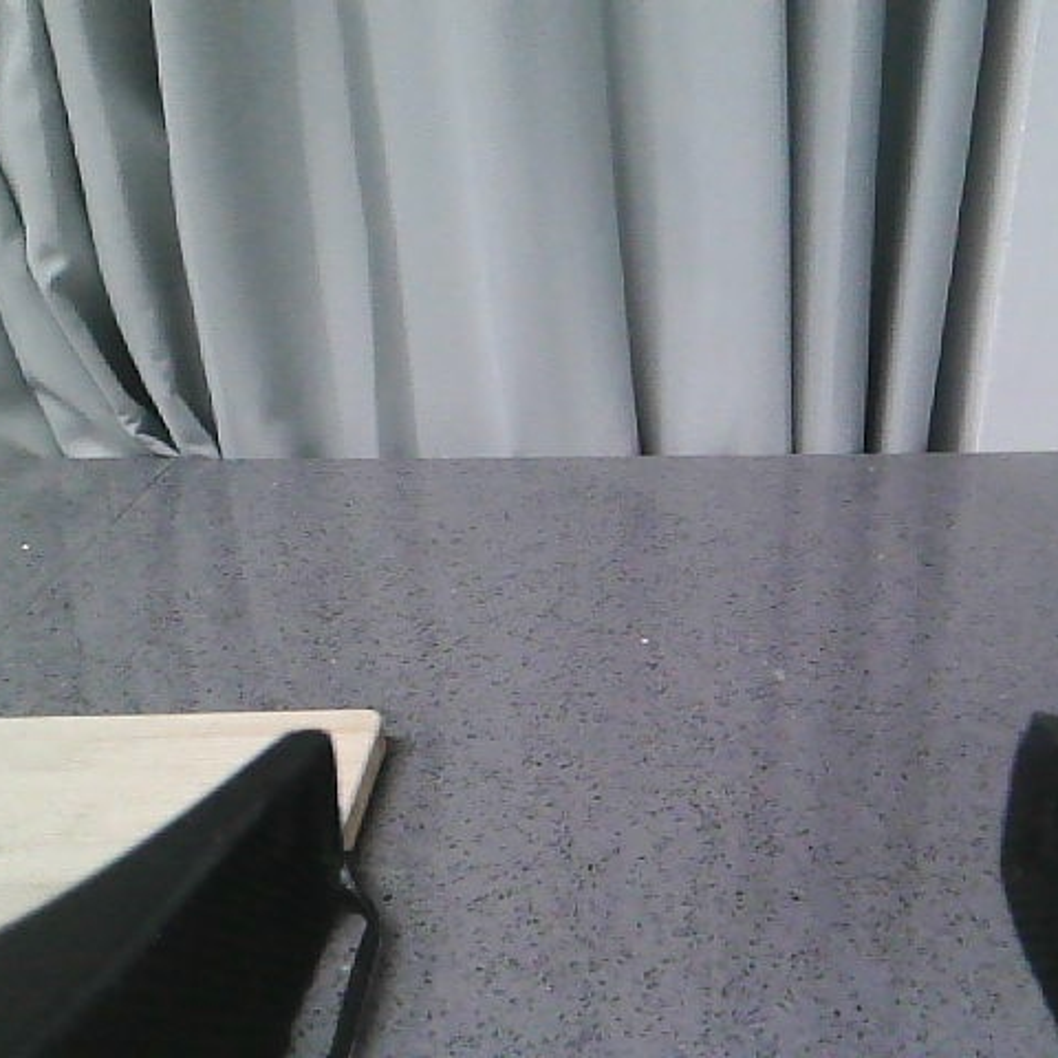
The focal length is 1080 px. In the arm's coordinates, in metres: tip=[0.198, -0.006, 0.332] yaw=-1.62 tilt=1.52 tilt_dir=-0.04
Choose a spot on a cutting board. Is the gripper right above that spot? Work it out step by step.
Cutting board: pixel (73, 792)
Spot straight below the gripper: below the image
Gap right in the image: about -0.241 m
Gap up in the image: about 0.250 m
Image right, in the arm's axes = (cos(yaw), sin(yaw)) = (cos(-1.62), sin(-1.62)) = (-0.049, -0.999)
Image up, in the arm's axes = (-sin(yaw), cos(yaw)) = (0.999, -0.049)
Move = gap right * image right + gap up * image up = -0.241 * (-0.049, -0.999) + 0.250 * (0.999, -0.049) = (0.262, 0.229) m
Target = tip + move = (0.198, -0.006) + (0.262, 0.229) = (0.460, 0.223) m
Distance to move = sqrt(0.262^2 + 0.229^2) = 0.348 m
Lined up (within 0.02 m)? 0.348 >= 0.02, so no
